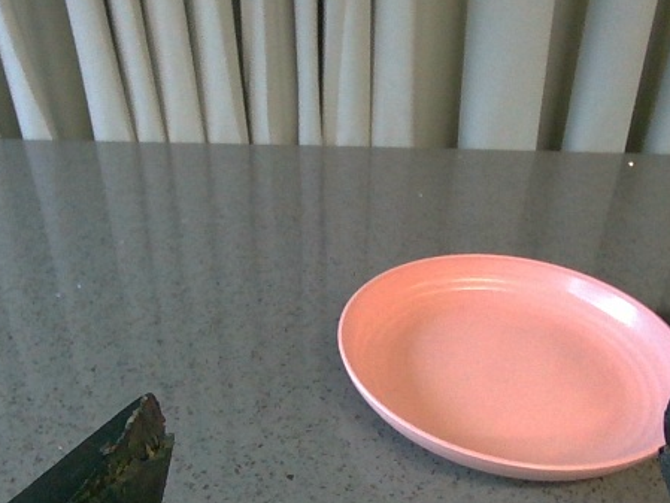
Based on this photo, what's the distance between the plate at (517, 358) and the surface at (452, 84) in cm?
46.6
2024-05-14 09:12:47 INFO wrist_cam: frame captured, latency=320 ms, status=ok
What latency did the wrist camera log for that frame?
320 ms
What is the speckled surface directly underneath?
The pink plate is resting on the speckled grey surface.
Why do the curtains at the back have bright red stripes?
They don't; they're plain and pale.
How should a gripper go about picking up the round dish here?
Pinch it gently by its raised rim and keep it level while lifting.
What is the depth value of the plate at (517, 358) in cm?
35.3
